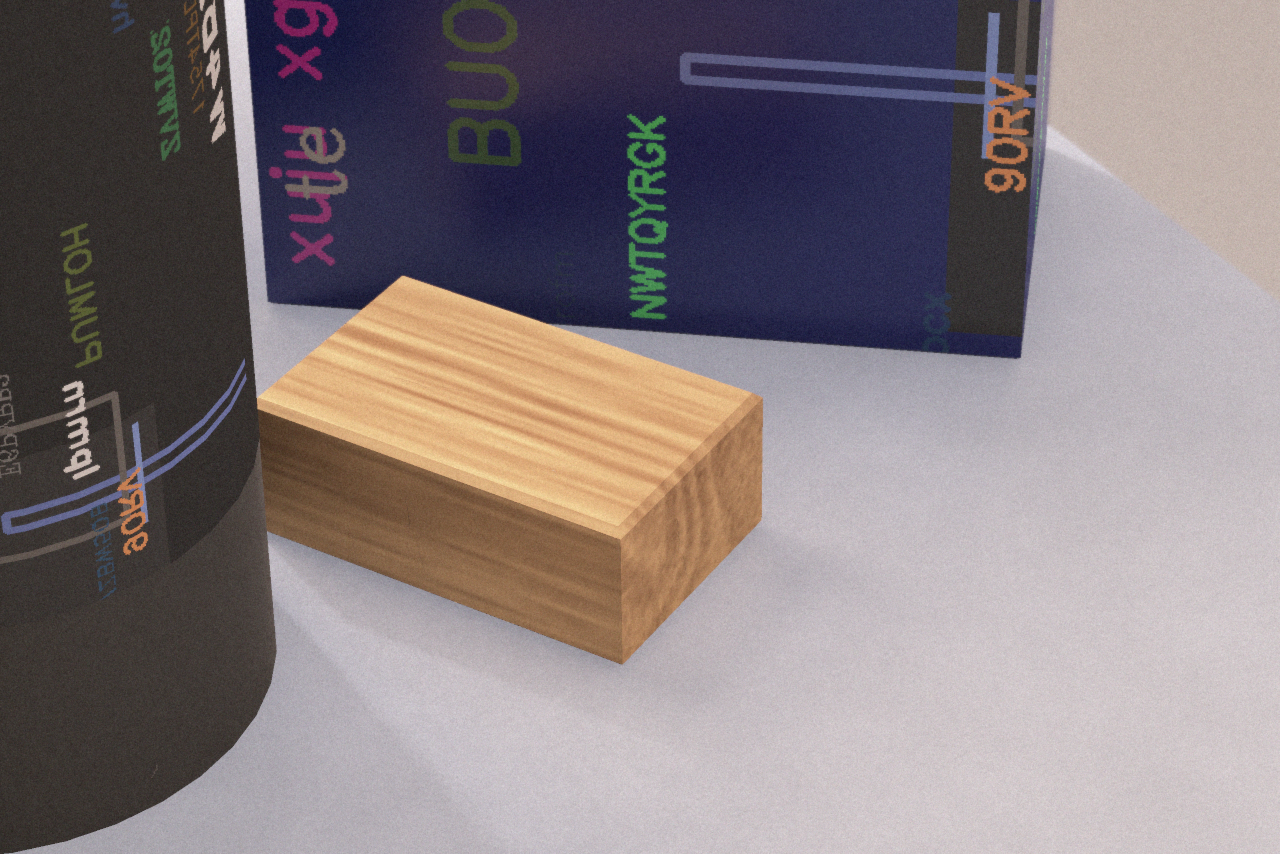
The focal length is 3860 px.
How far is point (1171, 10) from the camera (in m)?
2.593
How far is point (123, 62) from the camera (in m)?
0.491
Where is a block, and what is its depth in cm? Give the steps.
Location: (511, 466)
Opposite edges: (271, 386), (736, 545)
Span in the image = sqrt((736 - 271)**2 + (545 - 386)**2) = 491 px
Real span ~ 7.6 cm
Depth = focal length * real span / span in the image = 3860 * 7.6 / 491 = 59.7 cm
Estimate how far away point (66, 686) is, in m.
0.535
